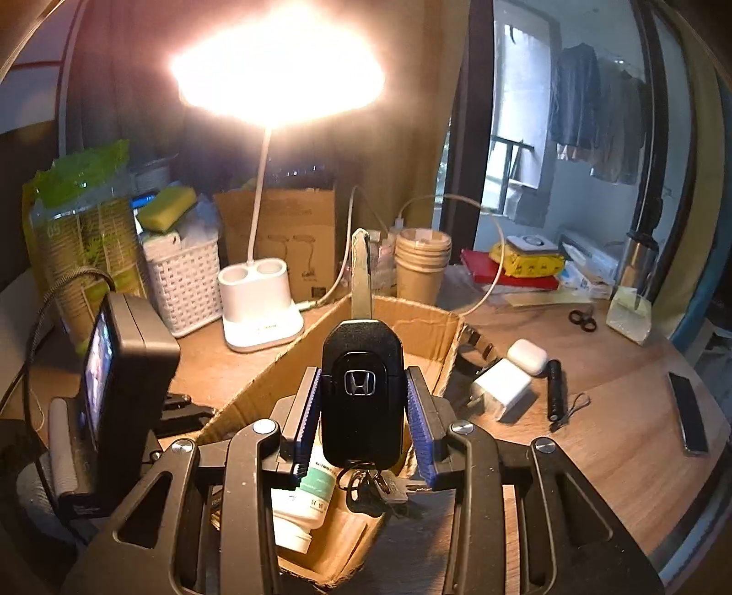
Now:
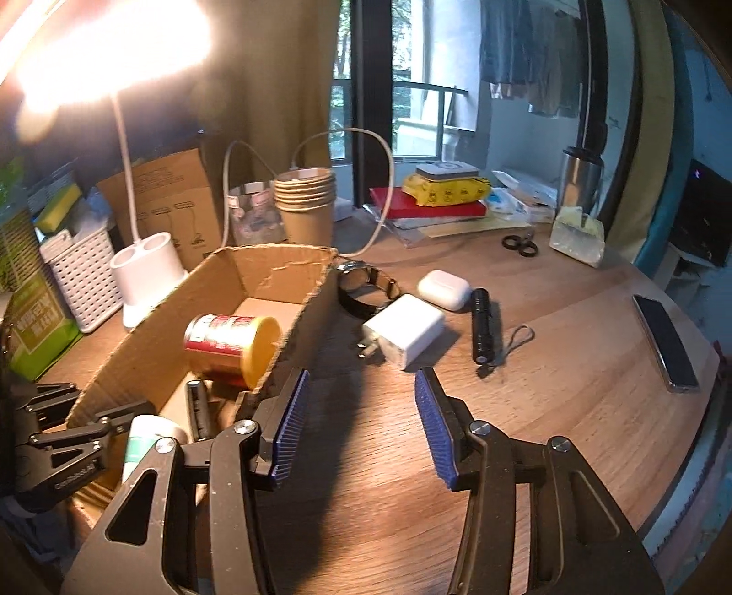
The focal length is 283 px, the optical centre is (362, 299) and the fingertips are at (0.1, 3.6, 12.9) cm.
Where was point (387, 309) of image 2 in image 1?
[490, 370]
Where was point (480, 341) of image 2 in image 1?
[554, 403]
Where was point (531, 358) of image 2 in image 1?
[586, 419]
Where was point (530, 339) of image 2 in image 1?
[586, 404]
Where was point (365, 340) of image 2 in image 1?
[473, 394]
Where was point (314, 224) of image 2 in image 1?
[429, 284]
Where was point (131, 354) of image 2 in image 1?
[271, 381]
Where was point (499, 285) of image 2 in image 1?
[566, 356]
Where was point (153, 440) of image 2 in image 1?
[323, 471]
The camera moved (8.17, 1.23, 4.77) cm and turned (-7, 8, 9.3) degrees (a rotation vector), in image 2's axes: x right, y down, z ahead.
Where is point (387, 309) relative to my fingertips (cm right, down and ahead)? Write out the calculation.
Same point in image 1: (490, 370)
Lens distortion: too large to triangulate
Depth by eye ~ 24.3 cm
Right of the camera = (x - centre x) * depth / focal length = (387 - 362) * 24.3 / 283 = 2.1 cm
Down from the camera = (y - centre y) * depth / focal length = (309 - 299) * 24.3 / 283 = 0.9 cm
Offset = (right, down, depth) - fingertips = (2.1, 0.9, 24.3) - (0.1, 3.6, 12.9) = (2.0, -2.7, 11.4) cm
Is that point where the fingertips would close? no
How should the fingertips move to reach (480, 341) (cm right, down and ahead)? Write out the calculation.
Same point in image 1: (554, 403)
Lens distortion: too large to triangulate
Depth by eye ~ 22.3 cm
Right of the camera ~ 10.0 cm
Down from the camera ~ 3.6 cm
Offset = (right, down, depth) - fingertips = (10.0, 3.6, 22.3) - (0.1, 3.6, 12.9) = (9.9, 0.0, 9.4) cm
Is that point where the fingertips would close? no
